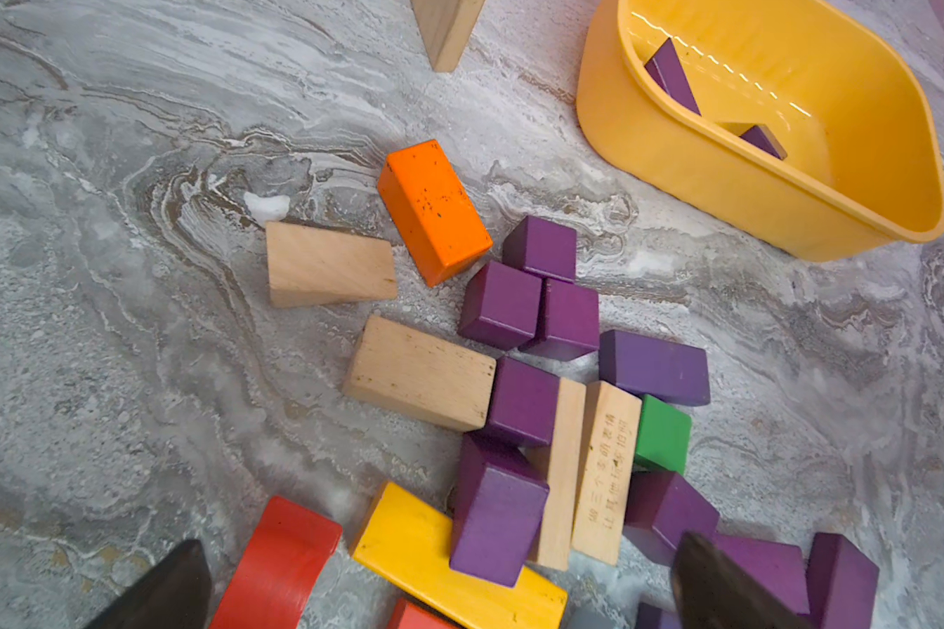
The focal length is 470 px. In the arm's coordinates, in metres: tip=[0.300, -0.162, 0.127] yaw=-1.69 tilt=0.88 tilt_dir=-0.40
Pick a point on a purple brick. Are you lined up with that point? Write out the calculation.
Purple brick: at (501, 491)
Spot straight below the gripper: (352, 518)
Offset right in the image: about 0.052 m
Offset up in the image: about 0.009 m
Image right, in the arm's axes = (cos(yaw), sin(yaw)) = (cos(-1.69), sin(-1.69)) = (-0.119, -0.993)
Image up, in the arm's axes = (-sin(yaw), cos(yaw)) = (0.993, -0.119)
Move = offset right * image right + offset up * image up = 0.052 * (-0.119, -0.993) + 0.009 * (0.993, -0.119) = (0.003, -0.053) m
Target = tip + move = (0.300, -0.162) + (0.003, -0.053) = (0.303, -0.215) m
Distance to move = sqrt(0.003^2 + (-0.053)^2) = 0.053 m
Lined up (within 0.02 m)? 0.053 >= 0.02, so no
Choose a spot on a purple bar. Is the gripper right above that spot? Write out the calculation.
Purple bar: at (567, 327)
Spot straight below the gripper: (352, 518)
Offset right in the image: about 0.093 m
Offset up in the image: about 0.079 m
Image right, in the arm's axes = (cos(yaw), sin(yaw)) = (cos(-1.69), sin(-1.69)) = (-0.119, -0.993)
Image up, in the arm's axes = (-sin(yaw), cos(yaw)) = (0.993, -0.119)
Move = offset right * image right + offset up * image up = 0.093 * (-0.119, -0.993) + 0.079 * (0.993, -0.119) = (0.067, -0.102) m
Target = tip + move = (0.300, -0.162) + (0.067, -0.102) = (0.367, -0.264) m
Distance to move = sqrt(0.067^2 + (-0.102)^2) = 0.122 m
Lined up (within 0.02 m)? 0.122 >= 0.02, so no
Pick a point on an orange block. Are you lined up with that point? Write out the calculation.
Orange block: at (445, 236)
Spot straight below the gripper: (352, 518)
Offset right in the image: about 0.032 m
Offset up in the image: about 0.114 m
Image right, in the arm's axes = (cos(yaw), sin(yaw)) = (cos(-1.69), sin(-1.69)) = (-0.119, -0.993)
Image up, in the arm's axes = (-sin(yaw), cos(yaw)) = (0.993, -0.119)
Move = offset right * image right + offset up * image up = 0.032 * (-0.119, -0.993) + 0.114 * (0.993, -0.119) = (0.109, -0.045) m
Target = tip + move = (0.300, -0.162) + (0.109, -0.045) = (0.409, -0.207) m
Distance to move = sqrt(0.109^2 + (-0.045)^2) = 0.118 m
Lined up (within 0.02 m)? 0.118 >= 0.02, so no
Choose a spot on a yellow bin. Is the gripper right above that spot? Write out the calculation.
Yellow bin: at (787, 67)
Spot straight below the gripper: (352, 518)
Offset right in the image: about 0.309 m
Offset up in the image: about 0.293 m
Image right, in the arm's axes = (cos(yaw), sin(yaw)) = (cos(-1.69), sin(-1.69)) = (-0.119, -0.993)
Image up, in the arm's axes = (-sin(yaw), cos(yaw)) = (0.993, -0.119)
Move = offset right * image right + offset up * image up = 0.309 * (-0.119, -0.993) + 0.293 * (0.993, -0.119) = (0.254, -0.342) m
Target = tip + move = (0.300, -0.162) + (0.254, -0.342) = (0.554, -0.504) m
Distance to move = sqrt(0.254^2 + (-0.342)^2) = 0.426 m
Lined up (within 0.02 m)? 0.426 >= 0.02, so no
